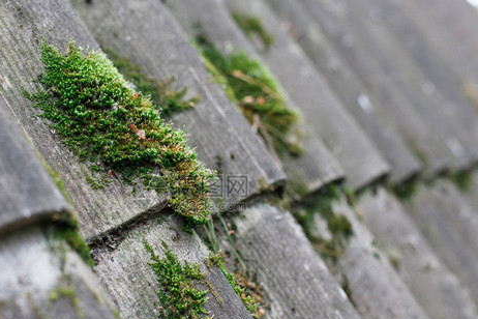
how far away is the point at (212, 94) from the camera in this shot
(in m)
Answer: 0.377 meters
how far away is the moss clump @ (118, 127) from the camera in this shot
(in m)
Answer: 0.307 meters
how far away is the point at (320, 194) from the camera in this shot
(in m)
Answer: 0.424 meters
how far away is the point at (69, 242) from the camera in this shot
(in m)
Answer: 0.264 meters
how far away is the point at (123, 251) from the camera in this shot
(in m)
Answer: 0.300 meters
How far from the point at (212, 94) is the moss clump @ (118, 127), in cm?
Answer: 9.9 centimeters
